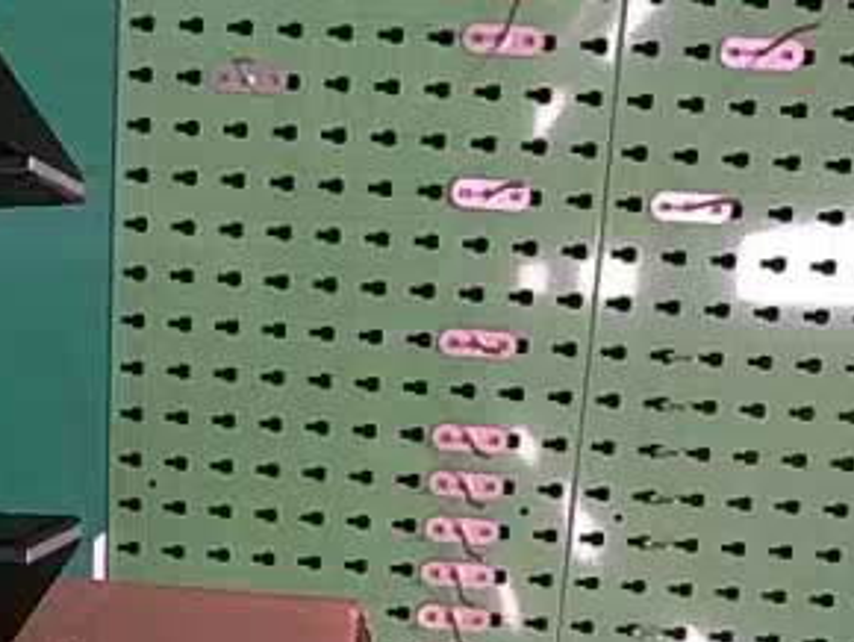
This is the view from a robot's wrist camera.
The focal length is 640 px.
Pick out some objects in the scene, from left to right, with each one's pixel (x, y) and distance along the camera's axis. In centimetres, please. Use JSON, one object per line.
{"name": "pink pegboard hook", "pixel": [242, 75], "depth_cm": 62.2}
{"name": "pink pegboard hook", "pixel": [431, 616], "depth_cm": 68.8}
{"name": "pink pegboard hook", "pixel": [440, 572], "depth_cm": 68.0}
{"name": "pink pegboard hook", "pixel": [443, 528], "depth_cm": 67.3}
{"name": "pink pegboard hook", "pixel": [446, 484], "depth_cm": 66.6}
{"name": "pink pegboard hook", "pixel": [446, 437], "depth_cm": 65.9}
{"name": "pink pegboard hook", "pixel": [454, 343], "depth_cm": 64.5}
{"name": "pink pegboard hook", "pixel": [469, 192], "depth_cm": 62.5}
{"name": "pink pegboard hook", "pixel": [484, 39], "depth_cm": 60.6}
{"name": "pink pegboard hook", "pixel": [669, 207], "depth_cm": 62.0}
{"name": "pink pegboard hook", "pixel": [740, 54], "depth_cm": 59.7}

